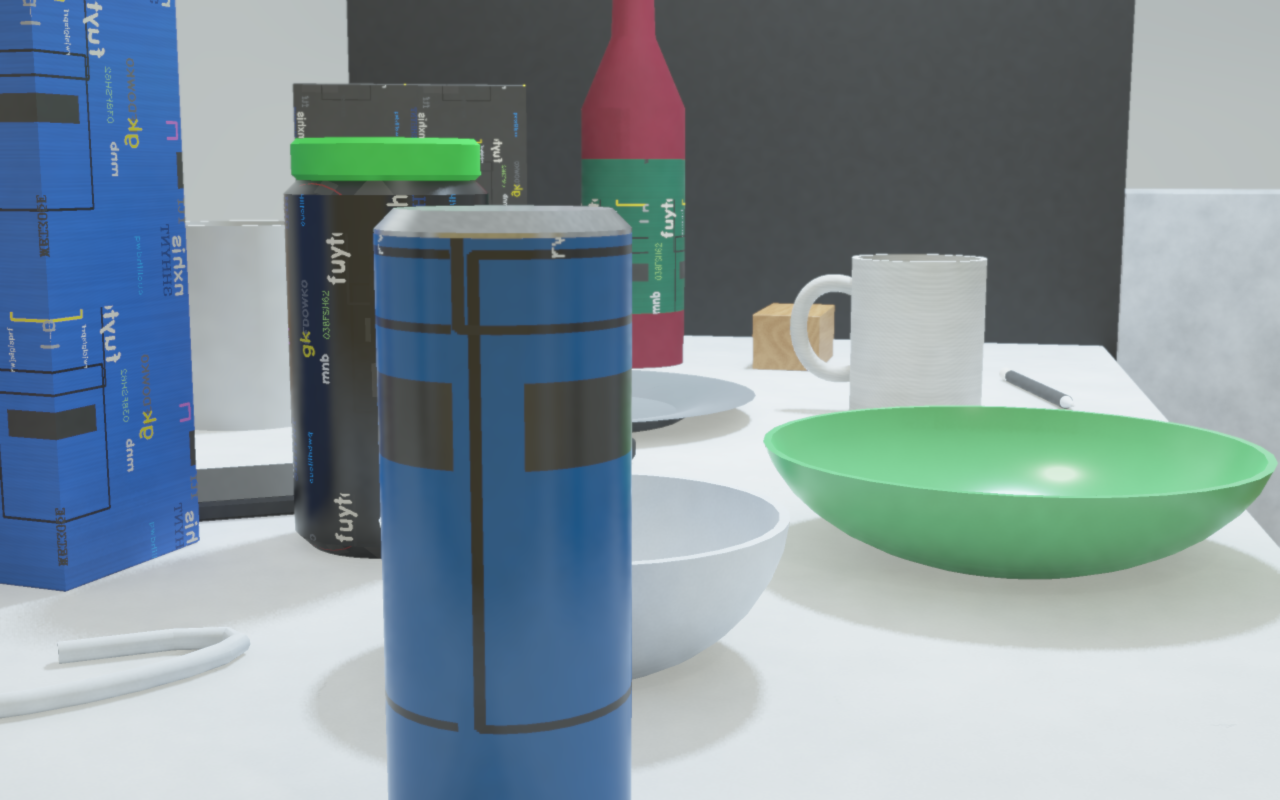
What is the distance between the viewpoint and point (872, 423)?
629mm

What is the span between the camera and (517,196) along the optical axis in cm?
104.0

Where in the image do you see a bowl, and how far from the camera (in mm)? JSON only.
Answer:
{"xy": [1021, 468], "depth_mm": 623}

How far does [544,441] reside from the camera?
287 millimetres

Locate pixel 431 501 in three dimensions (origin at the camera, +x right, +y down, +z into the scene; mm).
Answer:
(-41, 20, 290)

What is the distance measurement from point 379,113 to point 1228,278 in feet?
3.790

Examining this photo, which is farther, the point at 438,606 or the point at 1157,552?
the point at 1157,552

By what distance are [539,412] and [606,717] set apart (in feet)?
0.221

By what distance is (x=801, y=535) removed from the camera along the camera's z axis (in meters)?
0.580

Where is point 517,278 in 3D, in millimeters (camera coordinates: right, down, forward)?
(-23, -23, 280)

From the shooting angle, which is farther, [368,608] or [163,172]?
[163,172]

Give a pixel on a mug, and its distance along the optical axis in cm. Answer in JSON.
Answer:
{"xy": [905, 330], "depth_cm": 82.8}

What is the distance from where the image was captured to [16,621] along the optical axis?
18.42 inches

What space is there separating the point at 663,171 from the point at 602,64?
90 millimetres

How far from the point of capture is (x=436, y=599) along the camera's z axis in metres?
0.293

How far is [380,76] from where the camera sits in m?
1.300

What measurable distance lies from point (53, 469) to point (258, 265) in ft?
1.054

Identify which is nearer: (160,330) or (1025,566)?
(1025,566)

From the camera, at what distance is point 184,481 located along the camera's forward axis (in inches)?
21.91
